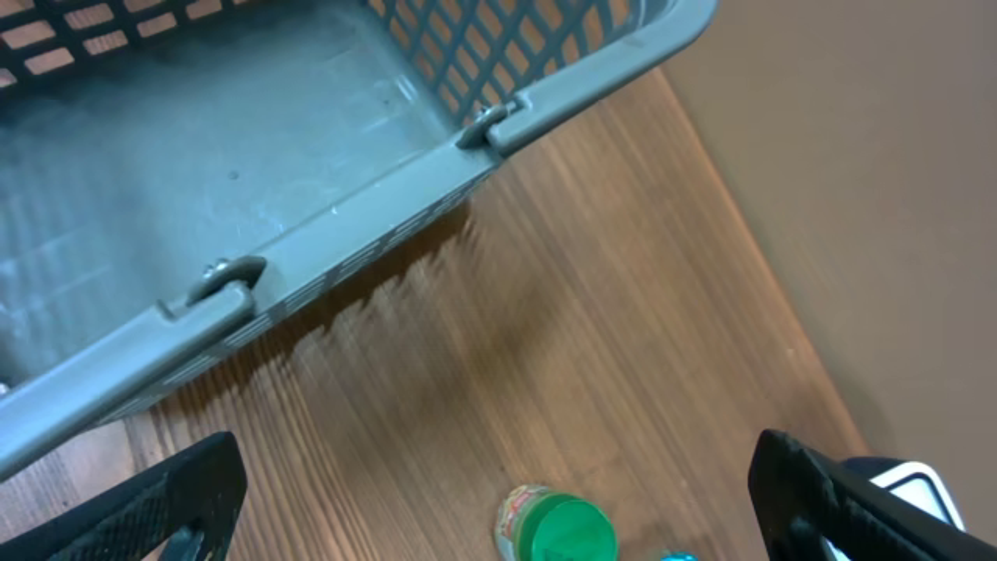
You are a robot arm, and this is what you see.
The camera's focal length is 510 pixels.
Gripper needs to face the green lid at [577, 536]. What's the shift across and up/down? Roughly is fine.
The move is 54 millimeters to the right and 240 millimeters down.
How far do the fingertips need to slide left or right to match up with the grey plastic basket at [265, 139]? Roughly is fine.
Should be 185 millimeters to the left.
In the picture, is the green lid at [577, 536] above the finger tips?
No.
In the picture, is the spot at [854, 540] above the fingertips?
No.
